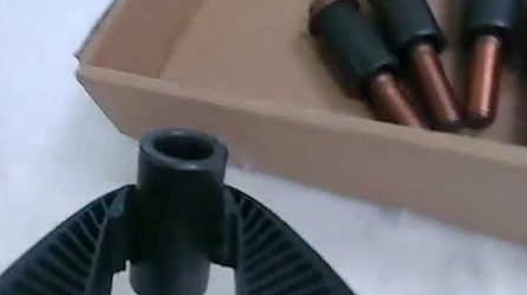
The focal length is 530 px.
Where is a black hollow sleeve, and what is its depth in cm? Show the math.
Pixel: (179, 198)
Edge pixels: (139, 217), (224, 217)
Size in the image = 224 - 139 = 85 px
True size ≈ 1.9 cm
Depth = focal length × true size / size in the image = 530 × 1.9 / 85 = 11.8 cm
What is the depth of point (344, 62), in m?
0.19
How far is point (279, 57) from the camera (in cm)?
21.7
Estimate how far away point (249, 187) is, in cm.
18.9
